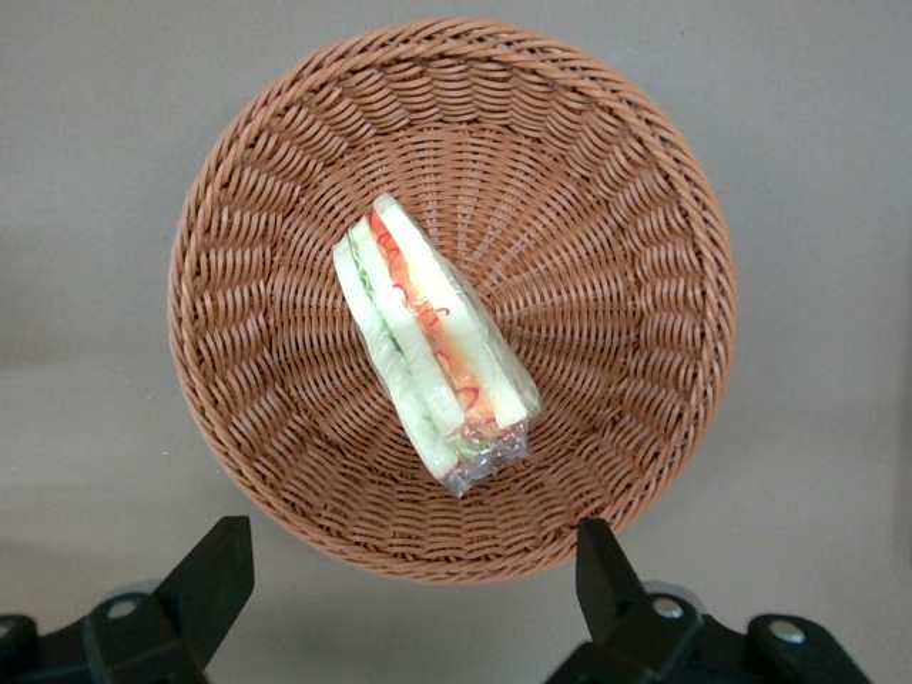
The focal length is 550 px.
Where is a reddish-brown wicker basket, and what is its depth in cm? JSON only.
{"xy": [543, 171], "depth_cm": 30.6}
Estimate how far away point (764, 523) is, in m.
0.362
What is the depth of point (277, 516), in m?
0.311
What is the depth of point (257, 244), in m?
0.311
